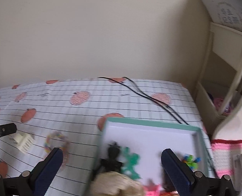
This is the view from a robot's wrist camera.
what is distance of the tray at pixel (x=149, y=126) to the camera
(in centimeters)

26.1 centimeters

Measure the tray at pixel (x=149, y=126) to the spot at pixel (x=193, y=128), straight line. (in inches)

4.4 inches

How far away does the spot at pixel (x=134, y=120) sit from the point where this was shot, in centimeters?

26.1 centimeters

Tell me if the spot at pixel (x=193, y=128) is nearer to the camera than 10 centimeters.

No

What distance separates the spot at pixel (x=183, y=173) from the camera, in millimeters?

62 millimeters

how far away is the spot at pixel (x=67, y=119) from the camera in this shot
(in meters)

0.301 meters

